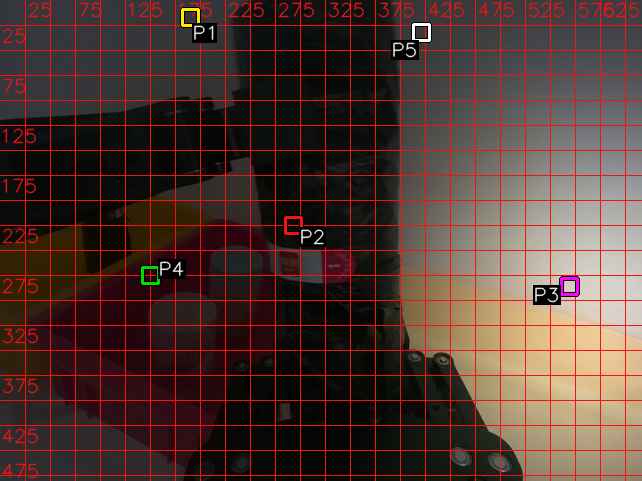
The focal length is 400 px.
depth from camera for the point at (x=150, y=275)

370 mm.

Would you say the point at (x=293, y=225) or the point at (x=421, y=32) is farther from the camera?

The point at (x=421, y=32).

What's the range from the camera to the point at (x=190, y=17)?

455 mm.

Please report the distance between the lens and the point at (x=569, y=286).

416 mm.

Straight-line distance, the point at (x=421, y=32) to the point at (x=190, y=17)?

269 mm.

